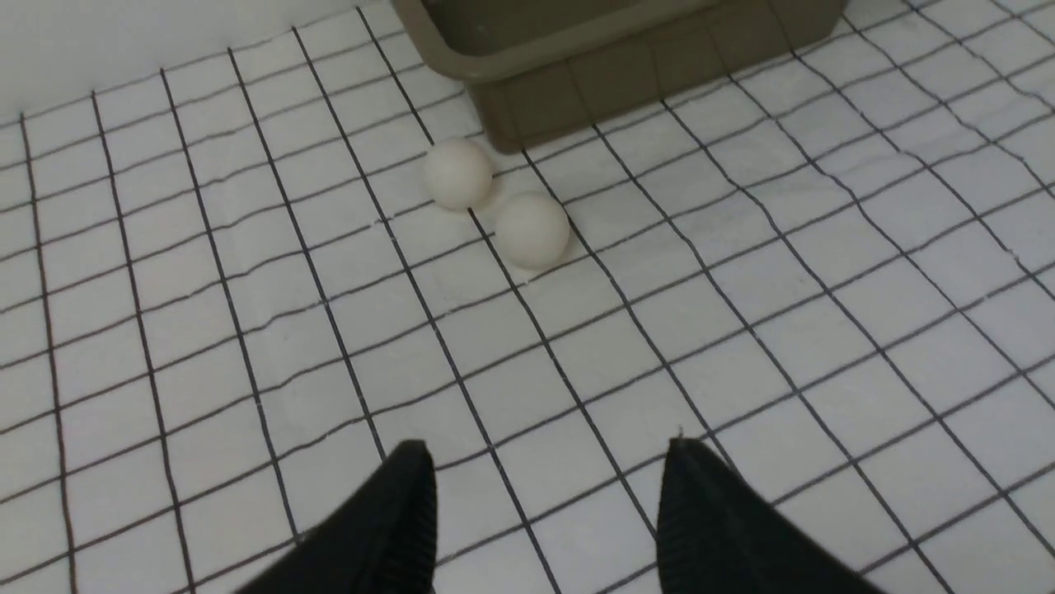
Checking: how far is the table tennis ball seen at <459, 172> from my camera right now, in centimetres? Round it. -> 42
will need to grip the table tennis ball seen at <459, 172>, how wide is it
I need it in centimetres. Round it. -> 4
